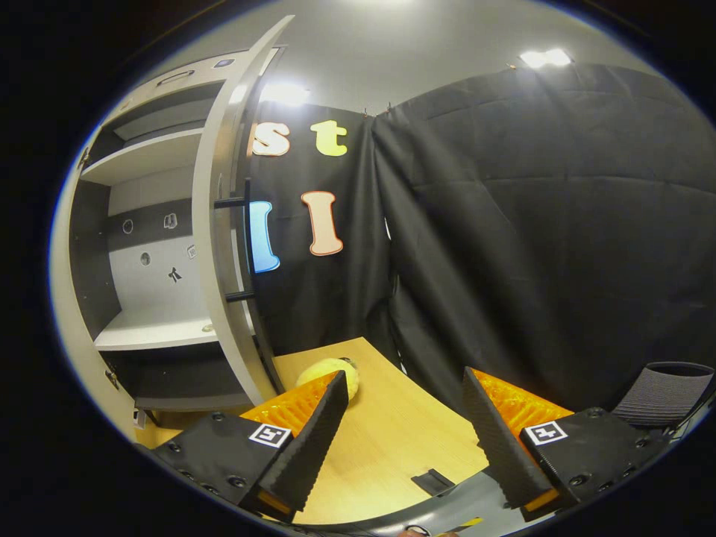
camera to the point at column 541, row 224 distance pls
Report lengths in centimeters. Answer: 52.8 cm.
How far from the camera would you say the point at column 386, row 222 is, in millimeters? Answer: 1062 mm.
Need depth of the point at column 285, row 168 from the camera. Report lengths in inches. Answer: 35.1 in.
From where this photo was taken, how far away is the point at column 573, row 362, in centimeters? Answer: 44.6 cm.
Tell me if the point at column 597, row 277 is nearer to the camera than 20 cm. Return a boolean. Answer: False
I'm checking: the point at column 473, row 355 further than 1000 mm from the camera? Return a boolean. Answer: False
